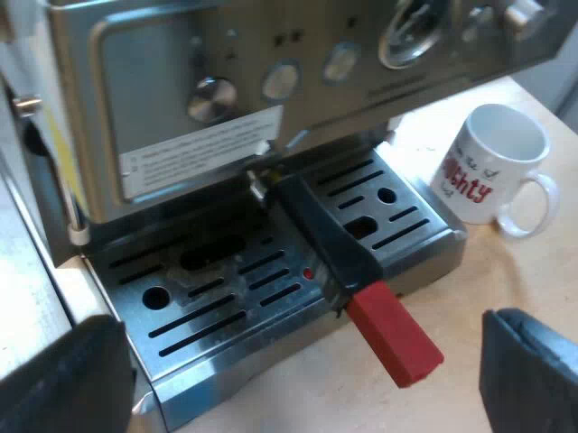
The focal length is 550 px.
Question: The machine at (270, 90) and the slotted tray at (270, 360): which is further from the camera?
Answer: slotted tray

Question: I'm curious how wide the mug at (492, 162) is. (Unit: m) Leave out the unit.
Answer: 0.104

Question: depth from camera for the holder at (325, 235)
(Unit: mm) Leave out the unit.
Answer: 266

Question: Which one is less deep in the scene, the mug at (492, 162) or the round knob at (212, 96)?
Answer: round knob

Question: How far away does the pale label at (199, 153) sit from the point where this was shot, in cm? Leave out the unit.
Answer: 21.6

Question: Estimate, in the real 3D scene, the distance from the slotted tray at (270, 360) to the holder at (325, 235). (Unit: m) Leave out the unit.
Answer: 0.172

